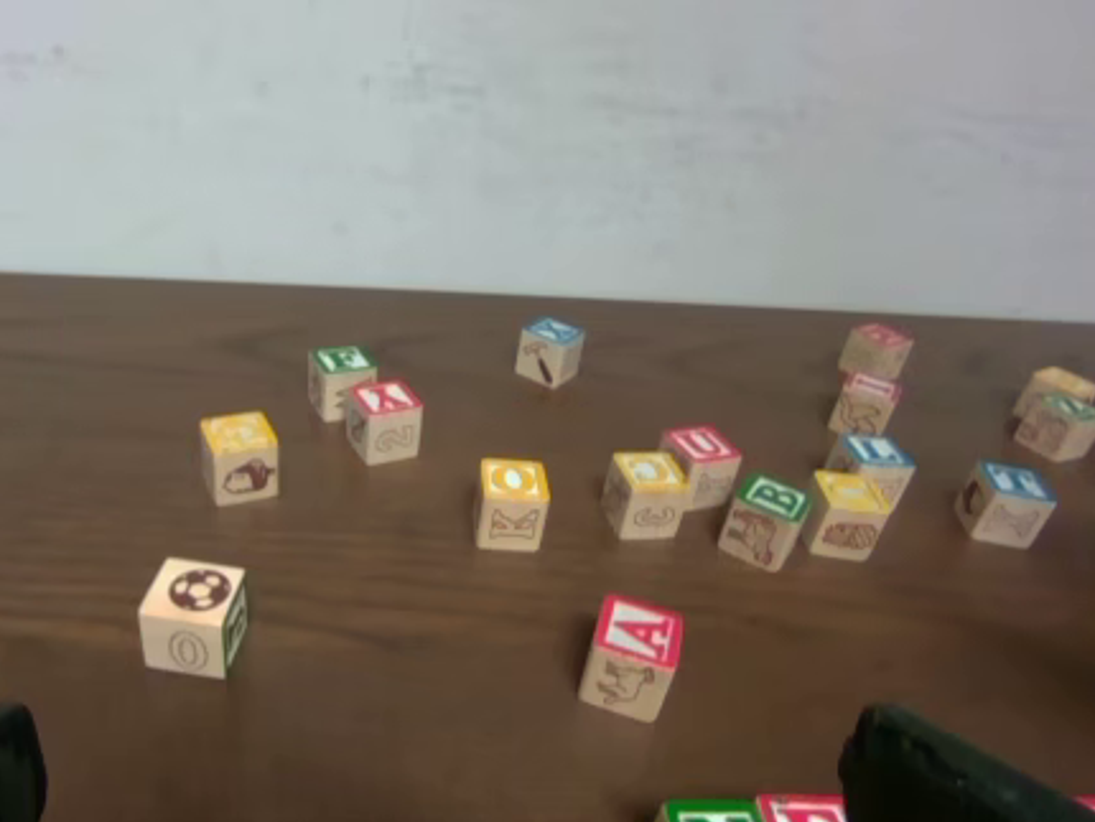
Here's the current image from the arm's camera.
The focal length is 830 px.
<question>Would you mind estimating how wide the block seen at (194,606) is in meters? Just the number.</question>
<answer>0.037</answer>
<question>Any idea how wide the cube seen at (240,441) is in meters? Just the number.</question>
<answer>0.034</answer>
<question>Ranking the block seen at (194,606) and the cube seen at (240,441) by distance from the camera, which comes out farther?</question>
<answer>cube</answer>
